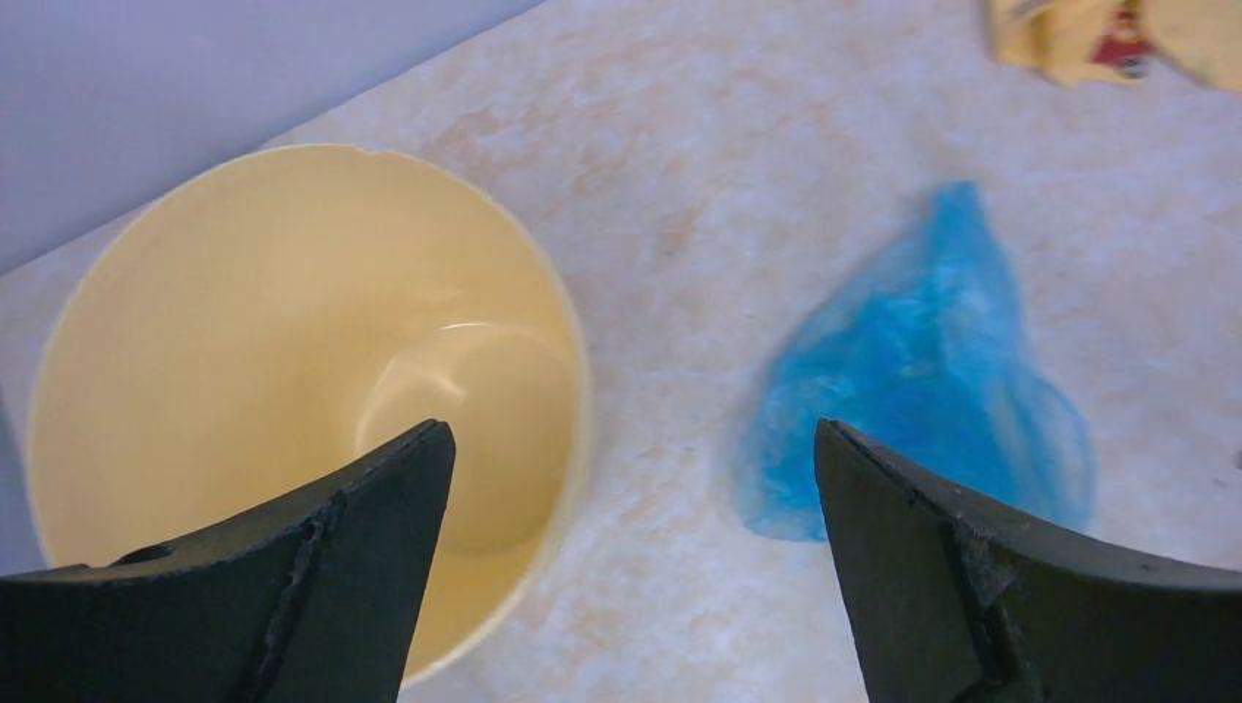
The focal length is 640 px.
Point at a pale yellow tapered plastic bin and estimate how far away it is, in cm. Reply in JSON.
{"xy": [325, 303], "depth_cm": 39.5}
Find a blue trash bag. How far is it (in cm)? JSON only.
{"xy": [902, 362], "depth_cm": 47.1}
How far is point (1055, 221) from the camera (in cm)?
50.6
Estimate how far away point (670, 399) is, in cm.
49.6
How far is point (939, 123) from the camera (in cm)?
52.6
